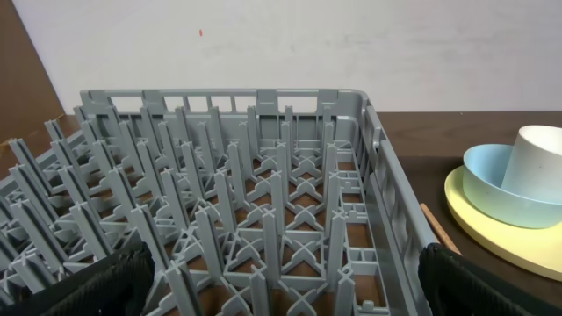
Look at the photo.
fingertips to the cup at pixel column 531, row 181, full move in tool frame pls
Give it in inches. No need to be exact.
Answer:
right by 10 in, down by 3 in, forward by 7 in
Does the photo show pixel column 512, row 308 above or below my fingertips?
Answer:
below
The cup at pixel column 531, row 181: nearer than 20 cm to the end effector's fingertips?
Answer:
no
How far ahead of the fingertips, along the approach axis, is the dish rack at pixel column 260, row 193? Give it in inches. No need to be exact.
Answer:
10 in
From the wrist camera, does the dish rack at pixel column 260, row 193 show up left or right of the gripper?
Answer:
left
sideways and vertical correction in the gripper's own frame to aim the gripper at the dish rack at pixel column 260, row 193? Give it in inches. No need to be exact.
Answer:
left by 1 in, down by 5 in
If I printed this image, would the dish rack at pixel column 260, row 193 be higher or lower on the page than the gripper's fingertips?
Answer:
higher
